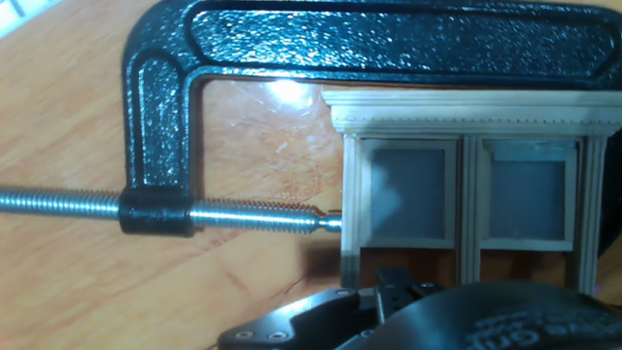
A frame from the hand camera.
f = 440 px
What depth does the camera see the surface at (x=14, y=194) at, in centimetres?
24.7 cm.
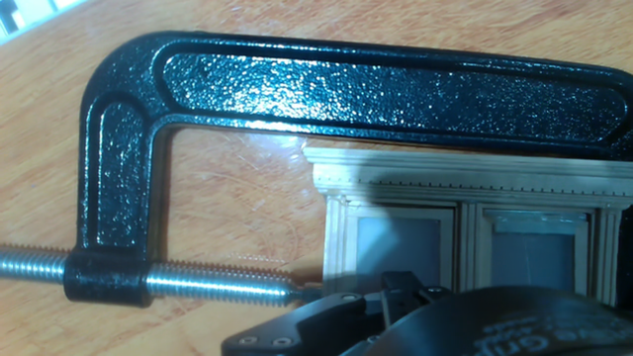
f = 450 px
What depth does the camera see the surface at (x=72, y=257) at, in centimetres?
21.4 cm.
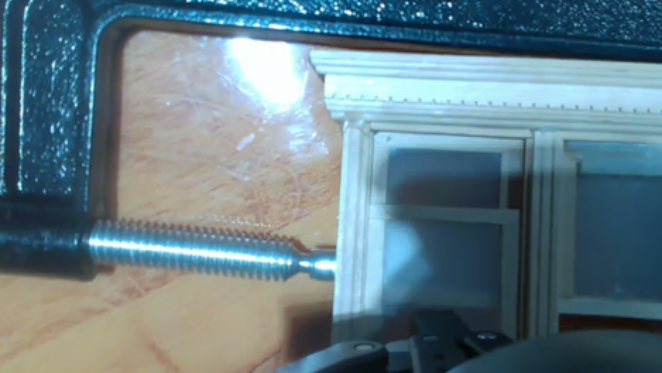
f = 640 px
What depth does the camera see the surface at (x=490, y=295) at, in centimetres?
22.0 cm.
